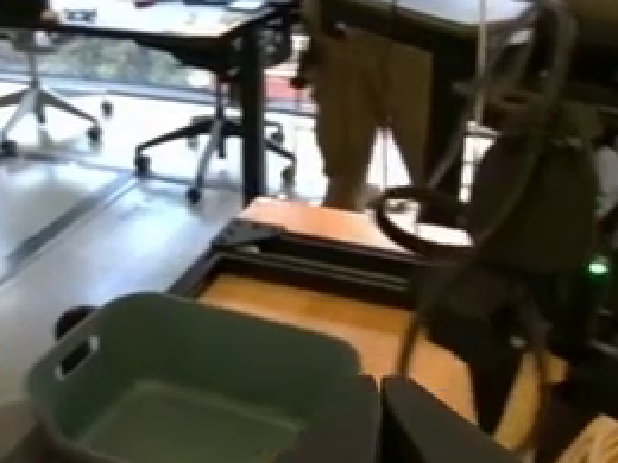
Q1. Which sits closer to the camera, the spot at pixel column 222, row 89 or the spot at pixel column 550, row 333, in this frame?
A1. The spot at pixel column 550, row 333 is nearer the lens.

Q2. Let me check the distance from the spot at pixel column 250, row 278 to the spot at pixel column 39, row 181. A rough figure will do.
A2. Looks like 2.5 m.

Q3. From the viewpoint of this shot, is the spot at pixel column 284, row 214 under 2 m away?
A3. Yep

